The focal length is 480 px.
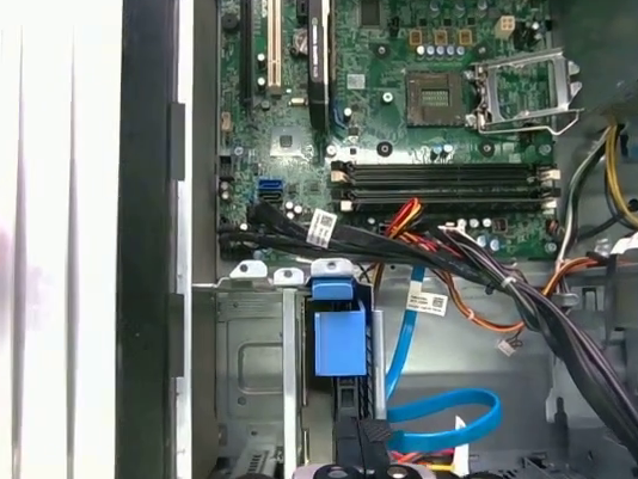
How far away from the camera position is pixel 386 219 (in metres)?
0.336

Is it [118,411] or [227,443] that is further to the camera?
[227,443]

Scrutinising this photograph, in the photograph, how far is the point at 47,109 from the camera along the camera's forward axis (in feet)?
1.214

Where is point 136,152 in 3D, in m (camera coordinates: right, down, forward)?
(-0.070, -0.033, 0.184)

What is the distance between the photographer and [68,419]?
1.130 feet

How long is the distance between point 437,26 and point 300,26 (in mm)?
103

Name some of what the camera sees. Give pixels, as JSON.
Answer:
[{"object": "flat blue cable", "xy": [441, 440]}]

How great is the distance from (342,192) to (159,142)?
0.168 m

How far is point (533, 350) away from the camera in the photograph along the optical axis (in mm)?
345

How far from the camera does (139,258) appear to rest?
18.0 cm

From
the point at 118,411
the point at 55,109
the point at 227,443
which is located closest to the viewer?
the point at 118,411

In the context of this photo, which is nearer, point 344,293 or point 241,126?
point 344,293

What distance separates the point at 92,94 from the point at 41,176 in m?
0.074

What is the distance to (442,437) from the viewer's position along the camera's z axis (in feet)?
0.576

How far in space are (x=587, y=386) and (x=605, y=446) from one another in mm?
100

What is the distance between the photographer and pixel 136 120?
0.610 ft

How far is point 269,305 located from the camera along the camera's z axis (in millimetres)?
348

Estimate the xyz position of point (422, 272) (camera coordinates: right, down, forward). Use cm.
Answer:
(6.4, 2.1, 29.0)
